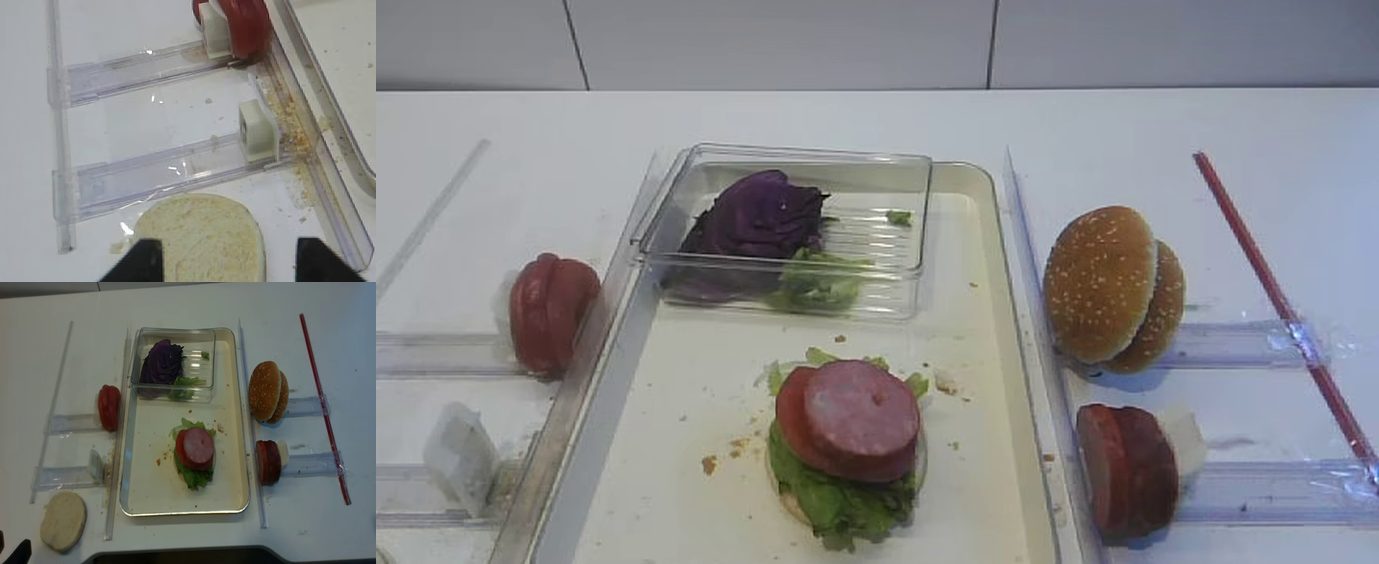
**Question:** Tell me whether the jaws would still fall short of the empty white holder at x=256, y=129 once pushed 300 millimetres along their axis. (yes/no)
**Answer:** No.

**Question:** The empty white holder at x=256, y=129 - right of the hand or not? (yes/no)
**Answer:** Yes.

